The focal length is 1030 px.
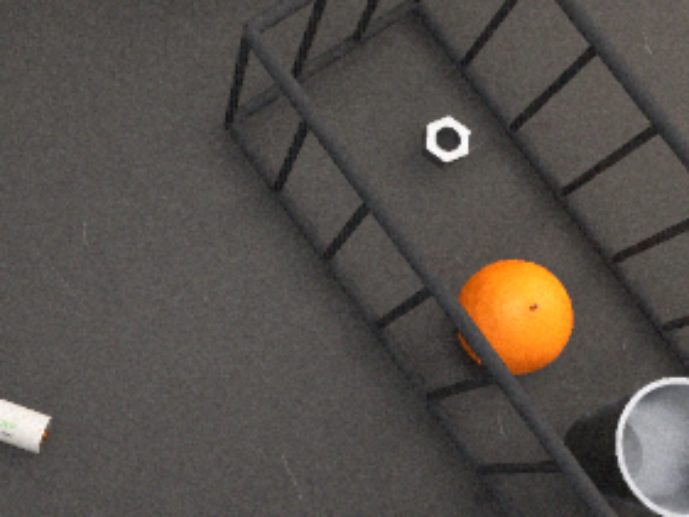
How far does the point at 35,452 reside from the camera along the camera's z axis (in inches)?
21.65

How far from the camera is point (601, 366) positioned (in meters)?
0.635

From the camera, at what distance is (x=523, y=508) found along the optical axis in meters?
0.607

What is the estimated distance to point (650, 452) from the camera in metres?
0.616

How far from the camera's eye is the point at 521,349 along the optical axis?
22.48 inches

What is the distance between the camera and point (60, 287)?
0.584 m

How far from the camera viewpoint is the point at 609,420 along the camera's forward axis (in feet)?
1.796

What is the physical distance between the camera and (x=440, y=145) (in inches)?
25.43

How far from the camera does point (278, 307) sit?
0.606 meters
